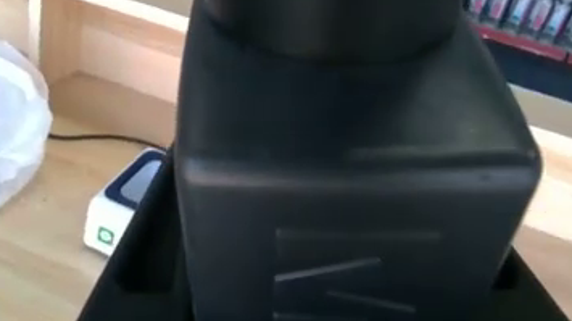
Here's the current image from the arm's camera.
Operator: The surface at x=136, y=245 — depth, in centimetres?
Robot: 8.5
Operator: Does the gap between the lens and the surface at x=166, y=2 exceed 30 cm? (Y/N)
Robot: Y.
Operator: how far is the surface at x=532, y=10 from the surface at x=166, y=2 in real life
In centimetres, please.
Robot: 176.7
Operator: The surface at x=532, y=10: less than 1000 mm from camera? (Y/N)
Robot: N.
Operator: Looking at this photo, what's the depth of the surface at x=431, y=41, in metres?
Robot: 0.065
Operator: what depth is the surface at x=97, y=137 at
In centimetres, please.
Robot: 63.1
